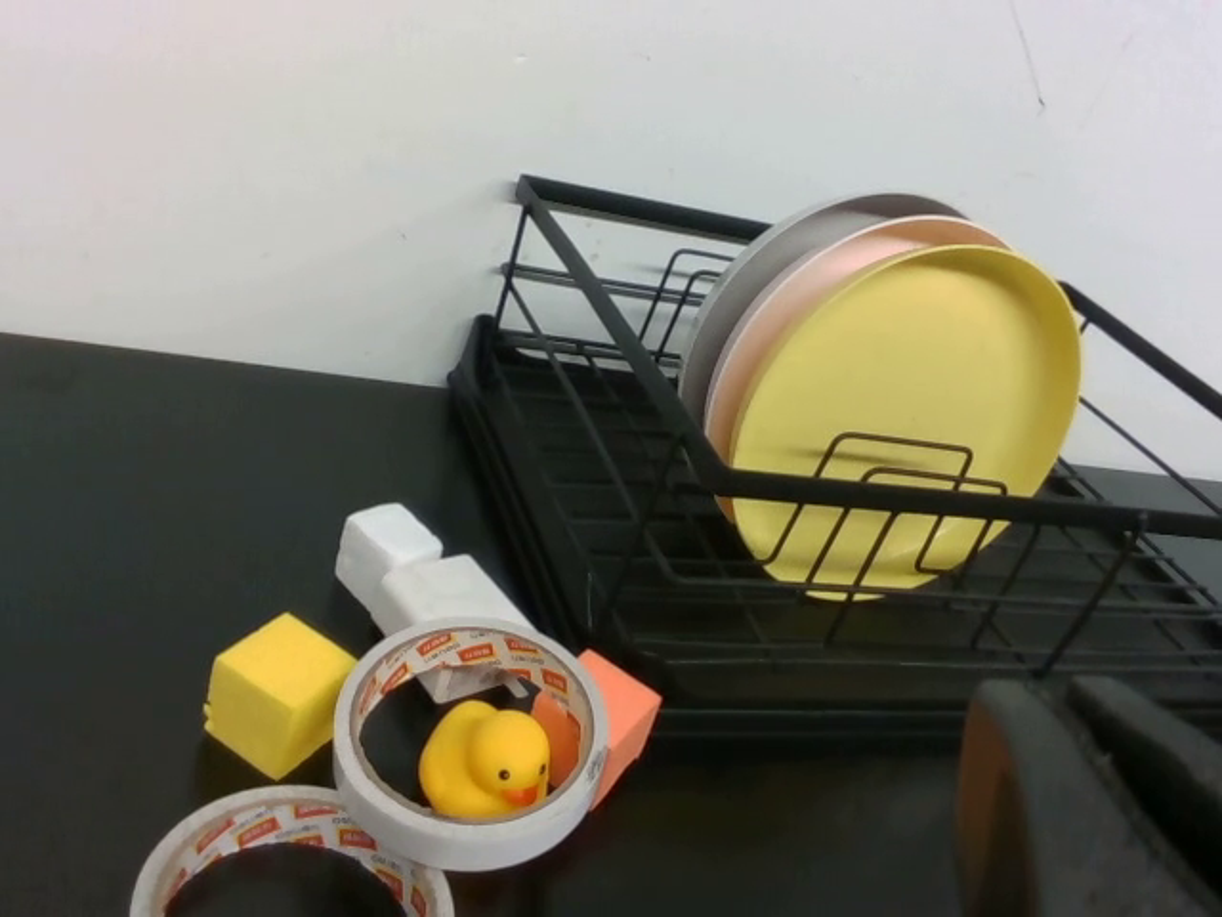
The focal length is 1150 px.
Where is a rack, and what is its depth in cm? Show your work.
Location: (631, 444)
Edges: (464, 429), (1191, 574)
Apparent span = √((1191 - 464)² + (574 - 429)²) = 741 px
Physical span ≈ 46.5 cm
Depth = focal length × physical span / apparent span = 1150 × 46.5 / 741 = 72.2 cm
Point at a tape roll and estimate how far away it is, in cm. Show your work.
Location: (461, 845)
Edges: (335, 745), (606, 745)
Apparent span = 606 - 335 = 271 px
Physical span ≈ 8.9 cm
Depth = focal length × physical span / apparent span = 1150 × 8.9 / 271 = 37.8 cm
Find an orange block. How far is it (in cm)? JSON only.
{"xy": [631, 702], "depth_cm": 43.5}
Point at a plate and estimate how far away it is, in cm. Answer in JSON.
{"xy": [944, 348], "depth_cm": 59.5}
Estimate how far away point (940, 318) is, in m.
0.585
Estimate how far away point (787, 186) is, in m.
0.718
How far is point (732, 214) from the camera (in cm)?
71.7
